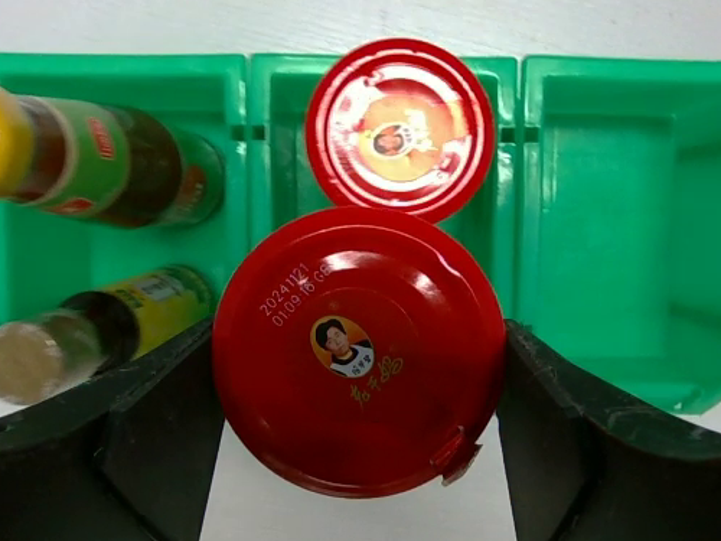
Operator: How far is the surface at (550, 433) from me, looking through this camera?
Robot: 0.099 metres
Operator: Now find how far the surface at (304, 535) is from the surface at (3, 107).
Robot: 0.295 metres
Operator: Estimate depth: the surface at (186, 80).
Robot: 0.259 metres
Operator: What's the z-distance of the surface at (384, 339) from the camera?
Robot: 0.121 metres
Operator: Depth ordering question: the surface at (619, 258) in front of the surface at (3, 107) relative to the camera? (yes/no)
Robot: no
